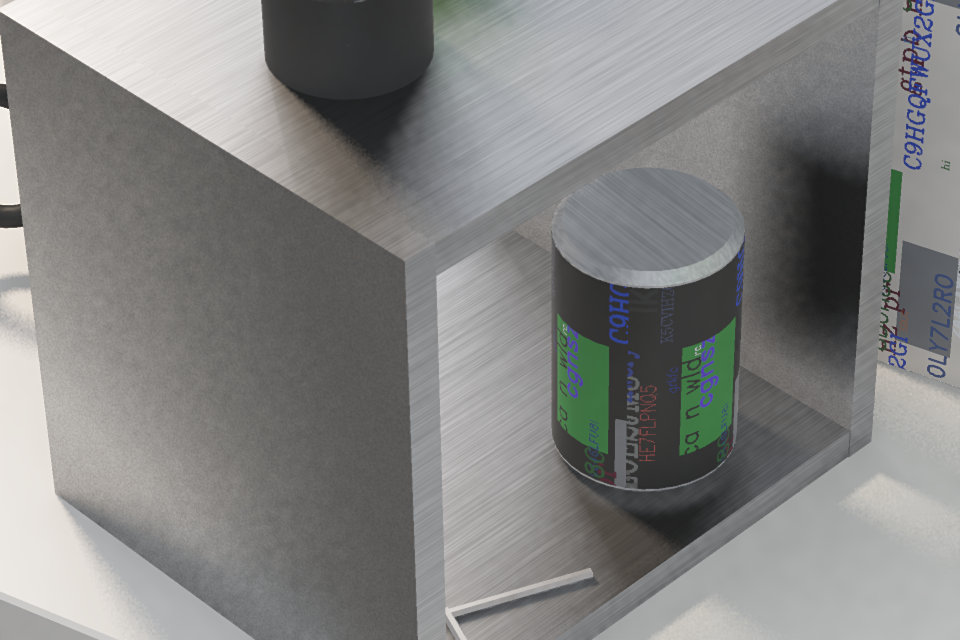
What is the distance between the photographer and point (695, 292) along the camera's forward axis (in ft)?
4.33

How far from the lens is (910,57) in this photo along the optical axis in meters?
1.37

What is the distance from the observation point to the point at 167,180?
1229mm

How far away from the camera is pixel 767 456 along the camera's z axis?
139.6 cm

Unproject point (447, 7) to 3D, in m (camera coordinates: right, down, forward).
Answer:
(-0.012, -0.112, 1.259)

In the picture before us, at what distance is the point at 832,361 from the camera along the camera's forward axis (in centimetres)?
139.6

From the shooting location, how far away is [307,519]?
1.27 m

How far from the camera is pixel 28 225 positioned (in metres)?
1.32

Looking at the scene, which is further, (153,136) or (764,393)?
(764,393)

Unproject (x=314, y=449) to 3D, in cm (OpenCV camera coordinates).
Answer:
(-5.9, 4.6, 124.0)

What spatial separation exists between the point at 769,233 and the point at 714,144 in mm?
41

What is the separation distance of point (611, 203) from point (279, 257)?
0.628 feet

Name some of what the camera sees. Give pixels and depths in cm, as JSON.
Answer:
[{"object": "can", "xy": [646, 328], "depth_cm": 132.4}]

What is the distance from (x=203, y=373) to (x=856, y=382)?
27.8 centimetres

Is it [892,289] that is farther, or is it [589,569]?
[892,289]

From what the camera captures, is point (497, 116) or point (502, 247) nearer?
point (497, 116)

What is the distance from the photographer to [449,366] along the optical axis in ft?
4.74

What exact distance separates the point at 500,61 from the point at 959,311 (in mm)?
283
